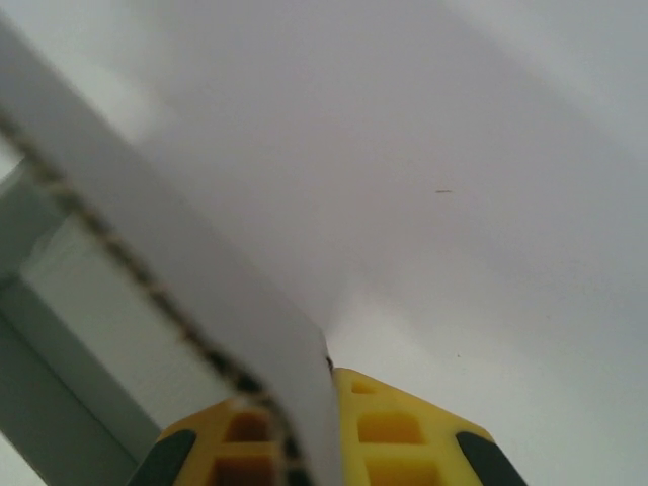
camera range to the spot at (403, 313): 20.6 centimetres
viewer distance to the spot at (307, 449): 6.2 centimetres
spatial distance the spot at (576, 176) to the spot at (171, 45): 24.0 centimetres
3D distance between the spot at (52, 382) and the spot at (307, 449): 20.0 centimetres
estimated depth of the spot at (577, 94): 22.0 centimetres
